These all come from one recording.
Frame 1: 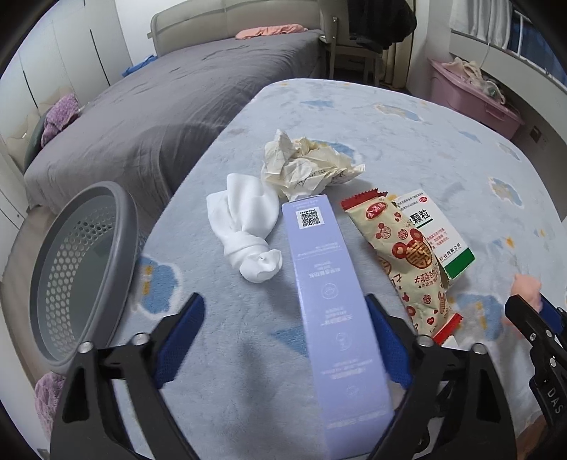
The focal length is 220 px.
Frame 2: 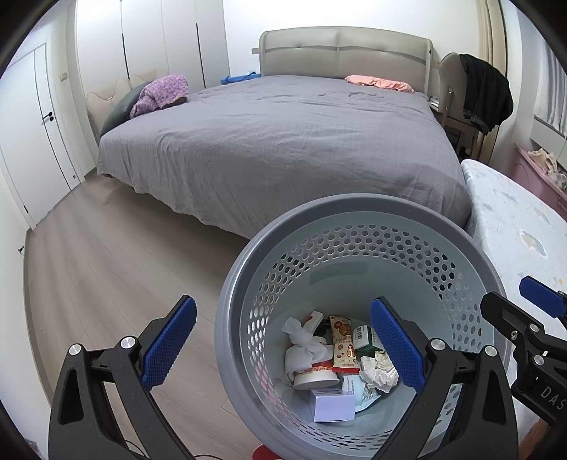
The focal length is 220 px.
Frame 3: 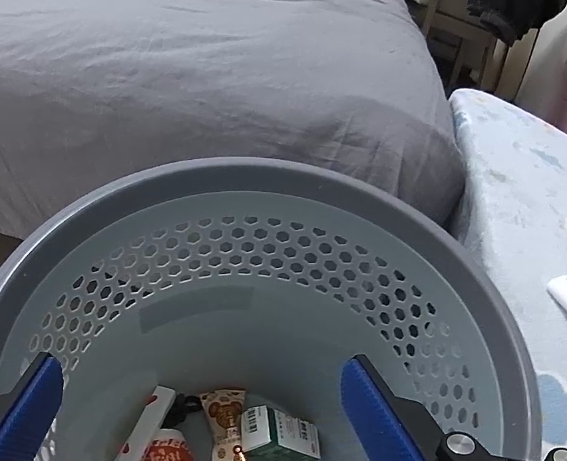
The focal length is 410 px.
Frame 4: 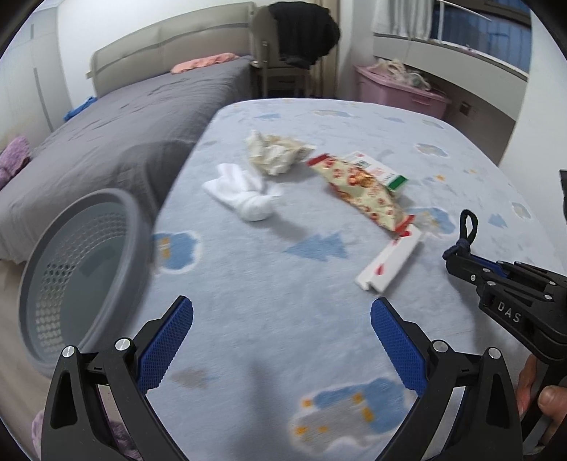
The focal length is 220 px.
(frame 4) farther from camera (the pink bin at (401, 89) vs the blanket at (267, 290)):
pink bin
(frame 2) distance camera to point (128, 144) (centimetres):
68.3
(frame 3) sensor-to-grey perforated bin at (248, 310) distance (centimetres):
30.7
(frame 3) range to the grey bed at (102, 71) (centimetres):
32.8
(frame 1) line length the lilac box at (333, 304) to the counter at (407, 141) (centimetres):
26.6
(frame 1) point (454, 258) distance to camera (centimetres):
12.5
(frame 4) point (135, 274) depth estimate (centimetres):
16.5
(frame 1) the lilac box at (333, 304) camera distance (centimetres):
9.8
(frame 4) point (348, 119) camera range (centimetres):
42.2
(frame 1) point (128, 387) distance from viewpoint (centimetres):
4.1
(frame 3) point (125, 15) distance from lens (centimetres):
40.4
